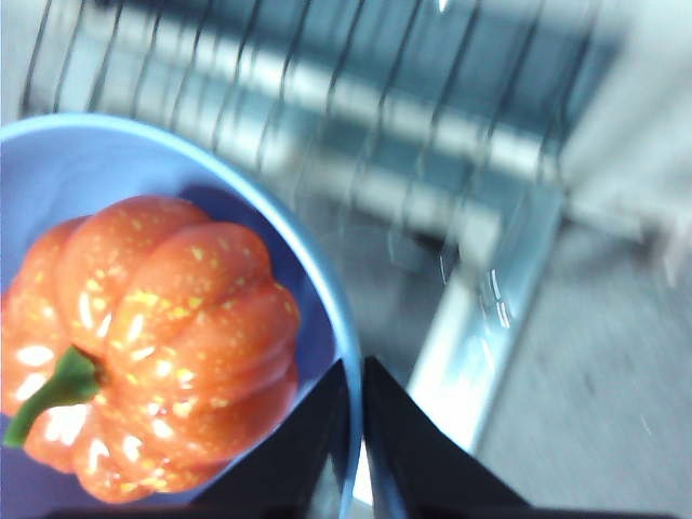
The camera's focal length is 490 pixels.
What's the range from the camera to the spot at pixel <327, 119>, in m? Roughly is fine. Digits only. 0.28
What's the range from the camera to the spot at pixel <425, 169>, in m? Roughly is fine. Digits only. 0.27
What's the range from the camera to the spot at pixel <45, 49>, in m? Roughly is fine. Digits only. 0.34
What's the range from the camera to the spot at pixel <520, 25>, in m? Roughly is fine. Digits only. 0.25
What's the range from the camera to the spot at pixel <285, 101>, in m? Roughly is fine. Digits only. 0.29
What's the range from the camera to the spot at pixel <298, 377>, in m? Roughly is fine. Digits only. 0.15
